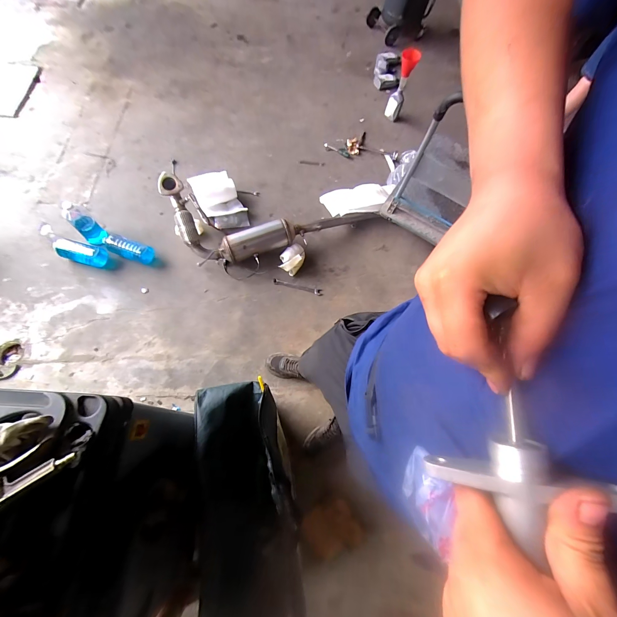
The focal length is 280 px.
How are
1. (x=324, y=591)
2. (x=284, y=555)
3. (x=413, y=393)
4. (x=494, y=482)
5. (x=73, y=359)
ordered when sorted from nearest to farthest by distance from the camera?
1. (x=494, y=482)
2. (x=413, y=393)
3. (x=284, y=555)
4. (x=324, y=591)
5. (x=73, y=359)

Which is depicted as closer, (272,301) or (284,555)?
(284,555)

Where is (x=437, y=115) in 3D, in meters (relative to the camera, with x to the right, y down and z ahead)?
(0.517, -0.776, 1.146)

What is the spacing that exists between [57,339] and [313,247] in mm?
1346

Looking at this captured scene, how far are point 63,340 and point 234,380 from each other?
2.812ft

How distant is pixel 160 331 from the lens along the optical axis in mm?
1379

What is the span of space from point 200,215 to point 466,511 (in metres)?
1.648

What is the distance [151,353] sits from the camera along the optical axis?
1.333 metres

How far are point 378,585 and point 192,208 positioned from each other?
1.815m

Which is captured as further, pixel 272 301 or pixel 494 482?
pixel 272 301

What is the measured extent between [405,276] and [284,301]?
66.7 centimetres

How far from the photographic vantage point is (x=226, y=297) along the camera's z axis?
1479 mm

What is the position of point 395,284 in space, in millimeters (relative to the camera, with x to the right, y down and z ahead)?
(467, -132, 1532)

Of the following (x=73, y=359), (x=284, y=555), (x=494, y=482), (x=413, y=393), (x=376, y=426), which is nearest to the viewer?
(x=494, y=482)

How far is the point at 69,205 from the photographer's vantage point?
1.485m

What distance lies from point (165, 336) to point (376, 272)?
1116mm

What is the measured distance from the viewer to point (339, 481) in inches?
44.15

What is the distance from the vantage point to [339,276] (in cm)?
150.5

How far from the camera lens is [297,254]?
1.431 meters

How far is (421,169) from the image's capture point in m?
1.280

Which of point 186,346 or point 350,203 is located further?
point 350,203

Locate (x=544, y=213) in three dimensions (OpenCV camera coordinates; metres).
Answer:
(0.141, -0.057, 0.171)

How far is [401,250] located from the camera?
5.096ft
